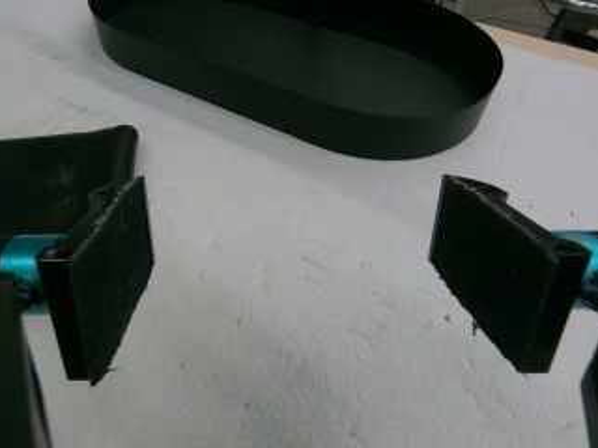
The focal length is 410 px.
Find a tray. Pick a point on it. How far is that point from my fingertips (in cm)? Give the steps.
Where the fingertips would meet: pixel (290, 254), depth ≈ 11.2 cm
Tray: pixel (369, 75), depth ≈ 27.8 cm
Forward = object depth − fingertip depth = 27.8 − 11.2 = 16.6 cm
Right of the fingertips ≈ 6.7 cm
Down from the fingertips ≈ -11.1 cm
Straight-line distance = √(forward² + right² + down²) = √(16.6² + 6.7² + (-11.1)²) = 21.1 cm
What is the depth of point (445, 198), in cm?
10.8
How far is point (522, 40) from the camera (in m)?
0.351
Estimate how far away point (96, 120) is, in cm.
24.9
